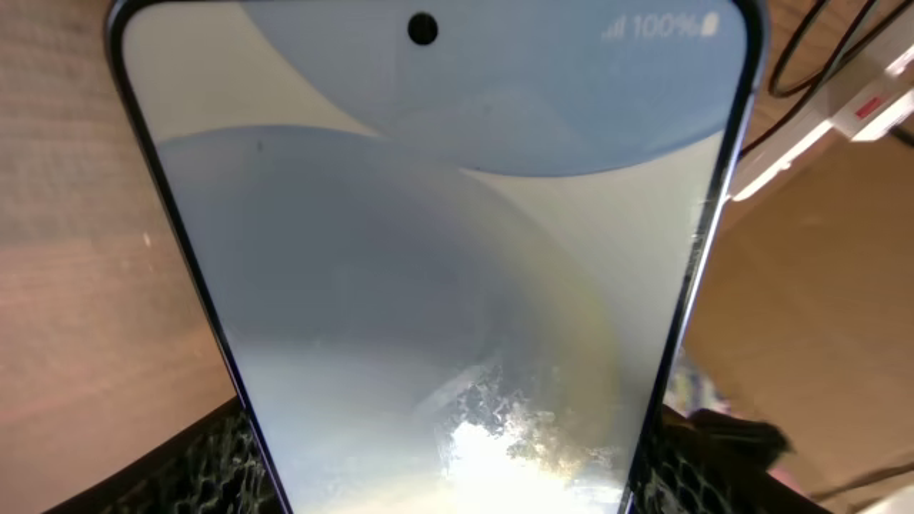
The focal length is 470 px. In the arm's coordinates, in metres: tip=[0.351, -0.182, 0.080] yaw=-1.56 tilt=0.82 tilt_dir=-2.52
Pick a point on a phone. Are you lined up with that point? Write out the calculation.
Phone: at (443, 163)
Going straight down, the gripper lands at: (453, 422)
Offset right in the picture ≈ 0.011 m, ignoring height (the point only appears left of the landing spot because of the viewpoint)
Offset up in the picture ≈ 0.054 m
Picture right, in the arm's axes = (cos(yaw), sin(yaw)) = (cos(-1.56), sin(-1.56)) = (0.011, -1.000)
Picture up, in the arm's axes = (-sin(yaw), cos(yaw)) = (1.000, 0.011)
Move = offset right × picture right + offset up × picture up = 0.011 × (0.011, -1.000) + 0.054 × (1.000, 0.011) = (0.054, -0.010) m
New position = tip + move = (0.351, -0.182) + (0.054, -0.010) = (0.405, -0.192) m
Length of the move = √(0.054² + (-0.010)²) = 0.055 m
Lined up (within 0.02 m)? 0.055 ≥ 0.02, so no
